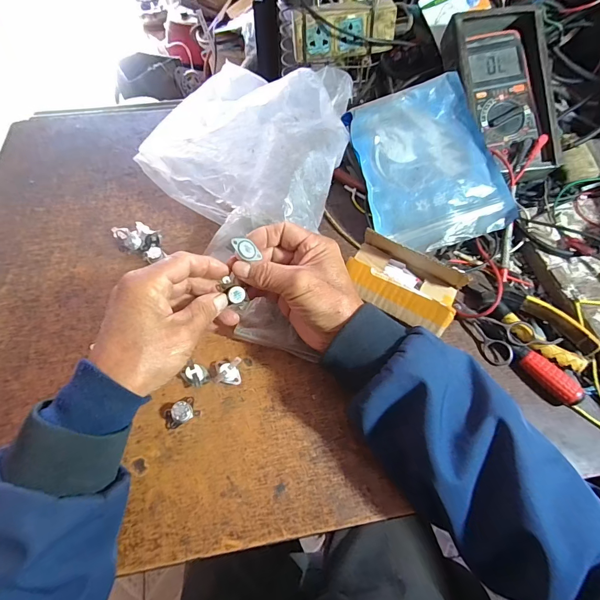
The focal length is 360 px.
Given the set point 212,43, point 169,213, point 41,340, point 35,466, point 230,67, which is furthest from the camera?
point 212,43

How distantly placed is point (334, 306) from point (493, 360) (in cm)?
19.9

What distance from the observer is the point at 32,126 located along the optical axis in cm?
54.6

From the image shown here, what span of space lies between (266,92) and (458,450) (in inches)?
16.64

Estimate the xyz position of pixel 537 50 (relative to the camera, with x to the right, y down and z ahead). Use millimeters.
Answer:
(297, -312, 450)

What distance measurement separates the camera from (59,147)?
1.717ft

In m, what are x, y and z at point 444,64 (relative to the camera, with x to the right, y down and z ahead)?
(0.197, -0.322, 0.491)

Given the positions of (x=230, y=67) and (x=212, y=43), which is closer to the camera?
(x=230, y=67)

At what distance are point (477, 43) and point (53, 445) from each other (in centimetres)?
61.7

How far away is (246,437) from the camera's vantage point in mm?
329

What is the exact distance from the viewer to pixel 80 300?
39.4 centimetres

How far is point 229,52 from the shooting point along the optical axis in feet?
5.895

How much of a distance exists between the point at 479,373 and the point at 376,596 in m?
0.396

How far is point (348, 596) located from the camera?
500 mm

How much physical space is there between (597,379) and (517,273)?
0.136 m

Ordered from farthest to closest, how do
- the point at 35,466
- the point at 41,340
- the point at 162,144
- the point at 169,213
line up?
1. the point at 169,213
2. the point at 162,144
3. the point at 41,340
4. the point at 35,466

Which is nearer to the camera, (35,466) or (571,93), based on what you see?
(35,466)

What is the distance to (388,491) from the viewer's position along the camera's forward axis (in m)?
0.311

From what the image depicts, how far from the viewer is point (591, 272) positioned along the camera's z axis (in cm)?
40.2

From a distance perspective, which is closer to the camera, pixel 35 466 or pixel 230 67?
pixel 35 466

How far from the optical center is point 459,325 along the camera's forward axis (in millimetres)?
396

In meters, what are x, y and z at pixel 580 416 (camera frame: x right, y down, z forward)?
(0.272, 0.113, 0.348)

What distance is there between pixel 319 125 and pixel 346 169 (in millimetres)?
106
